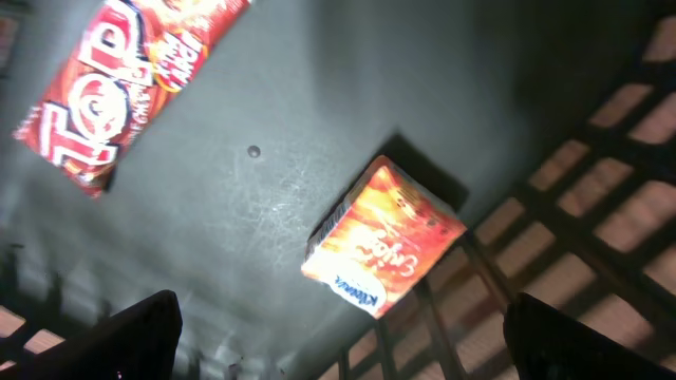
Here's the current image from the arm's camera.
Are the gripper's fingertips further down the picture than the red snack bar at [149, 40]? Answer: Yep.
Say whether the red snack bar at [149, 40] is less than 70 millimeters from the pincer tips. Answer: Nope.
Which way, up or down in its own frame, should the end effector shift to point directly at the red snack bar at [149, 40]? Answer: Up.
